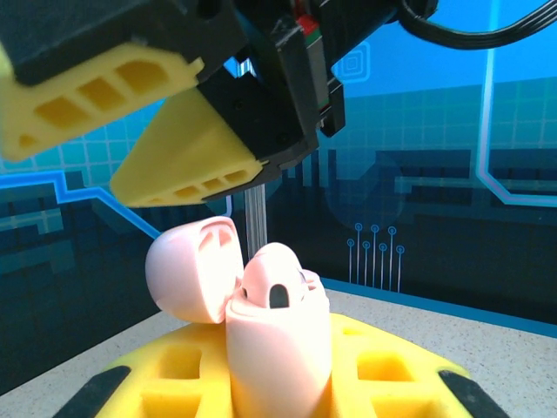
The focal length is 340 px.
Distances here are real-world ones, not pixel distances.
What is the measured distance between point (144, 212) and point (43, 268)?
18.8 cm

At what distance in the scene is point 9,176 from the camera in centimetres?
45.4

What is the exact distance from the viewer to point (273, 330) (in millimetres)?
56

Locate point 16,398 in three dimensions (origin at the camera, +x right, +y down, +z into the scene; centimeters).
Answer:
(-35.1, 25.5, 45.2)

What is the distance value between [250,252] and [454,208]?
19.52 inches

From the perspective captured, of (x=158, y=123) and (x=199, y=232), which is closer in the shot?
(x=199, y=232)

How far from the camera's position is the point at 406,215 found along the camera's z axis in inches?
27.02

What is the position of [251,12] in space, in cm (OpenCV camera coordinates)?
(-0.7, -5.2, 9.0)

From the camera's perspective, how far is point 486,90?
572 mm

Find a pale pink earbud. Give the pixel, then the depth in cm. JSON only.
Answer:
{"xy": [280, 277], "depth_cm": 6.1}

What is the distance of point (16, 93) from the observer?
0.069 metres

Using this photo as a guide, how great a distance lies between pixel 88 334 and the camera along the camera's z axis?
1.816 ft

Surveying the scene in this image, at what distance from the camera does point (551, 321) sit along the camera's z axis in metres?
0.579

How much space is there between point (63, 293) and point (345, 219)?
21.80 inches

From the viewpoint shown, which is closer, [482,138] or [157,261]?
[157,261]

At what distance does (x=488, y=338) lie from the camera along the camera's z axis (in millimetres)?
536

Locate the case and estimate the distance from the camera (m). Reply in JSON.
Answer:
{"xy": [278, 344], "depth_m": 0.056}

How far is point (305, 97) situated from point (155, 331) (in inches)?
23.65

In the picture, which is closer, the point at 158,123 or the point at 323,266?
the point at 158,123
